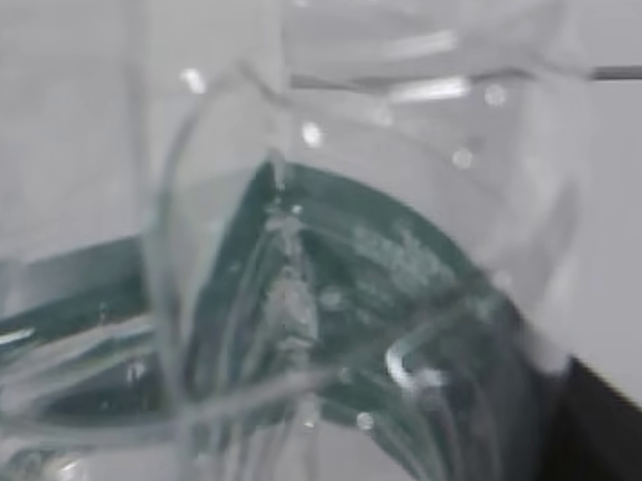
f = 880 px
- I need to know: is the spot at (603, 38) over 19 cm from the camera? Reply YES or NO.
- YES.
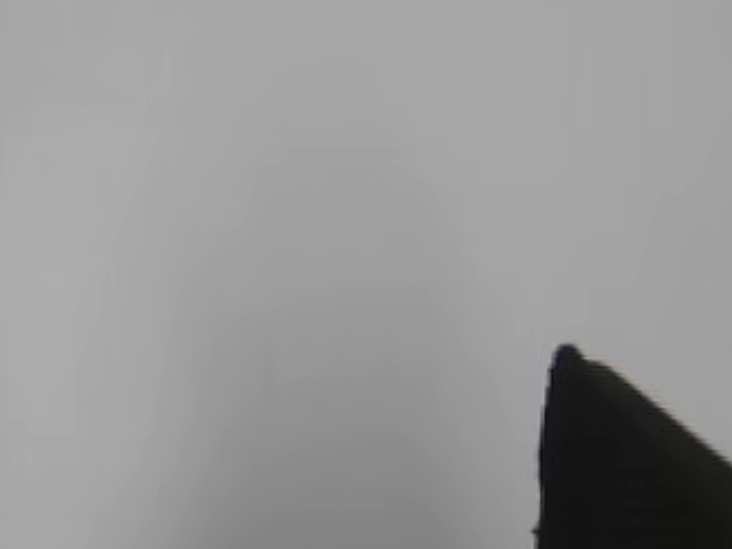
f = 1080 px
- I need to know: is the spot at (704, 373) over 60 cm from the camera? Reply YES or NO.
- NO.
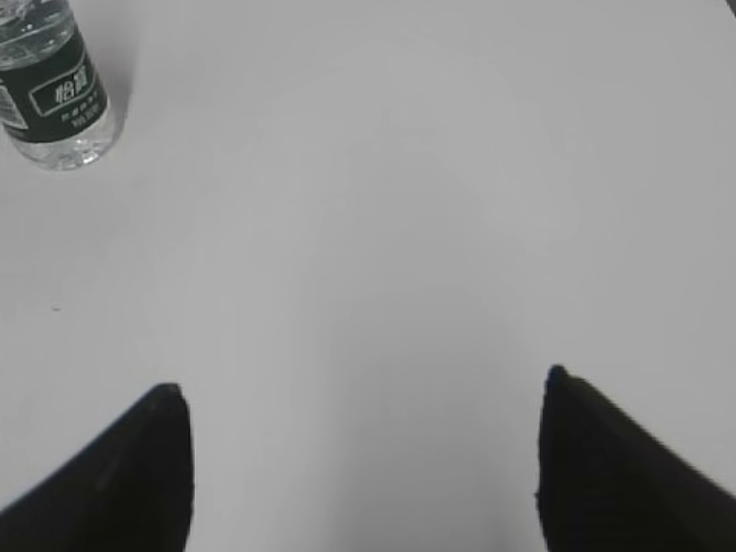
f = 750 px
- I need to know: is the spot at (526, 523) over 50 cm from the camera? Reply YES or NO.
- NO.
